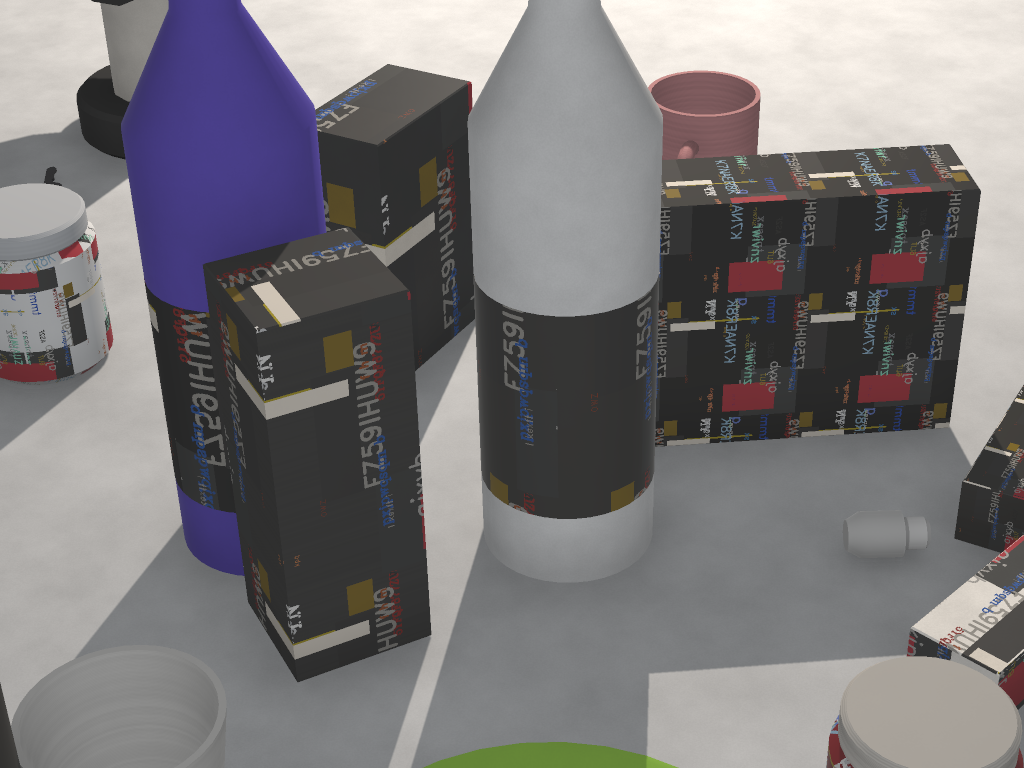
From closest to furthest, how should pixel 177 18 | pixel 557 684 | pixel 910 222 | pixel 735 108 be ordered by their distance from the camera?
pixel 177 18 < pixel 557 684 < pixel 910 222 < pixel 735 108

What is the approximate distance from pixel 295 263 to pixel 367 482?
0.103 meters

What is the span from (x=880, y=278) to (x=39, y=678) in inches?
18.57

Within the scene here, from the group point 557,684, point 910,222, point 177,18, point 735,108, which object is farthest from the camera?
point 735,108

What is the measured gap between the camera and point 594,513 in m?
0.865

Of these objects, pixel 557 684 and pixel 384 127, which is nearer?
pixel 557 684

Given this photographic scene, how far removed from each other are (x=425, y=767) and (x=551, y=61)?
30.6 centimetres

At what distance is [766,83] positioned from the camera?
1400 millimetres

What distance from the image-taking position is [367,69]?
1442 mm

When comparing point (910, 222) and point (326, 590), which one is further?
point (910, 222)

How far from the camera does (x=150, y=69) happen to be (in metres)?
0.780

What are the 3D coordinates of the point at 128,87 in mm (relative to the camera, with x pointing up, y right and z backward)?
(219, -283, -1306)

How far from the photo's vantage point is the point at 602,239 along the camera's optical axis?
2.572 ft

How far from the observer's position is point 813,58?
1.440 metres

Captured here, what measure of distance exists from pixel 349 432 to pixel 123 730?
0.514 feet

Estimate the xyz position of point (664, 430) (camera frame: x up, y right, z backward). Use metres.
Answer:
(-0.026, 0.084, -0.978)

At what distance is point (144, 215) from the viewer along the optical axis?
80.3 cm

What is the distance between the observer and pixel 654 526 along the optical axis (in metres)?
0.924

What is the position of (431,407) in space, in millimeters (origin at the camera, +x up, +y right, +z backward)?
(-14, -46, -1022)

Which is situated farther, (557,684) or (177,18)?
(557,684)

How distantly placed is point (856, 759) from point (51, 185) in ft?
2.060

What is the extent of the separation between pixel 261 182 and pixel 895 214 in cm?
33.6

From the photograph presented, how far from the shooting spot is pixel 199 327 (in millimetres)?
818
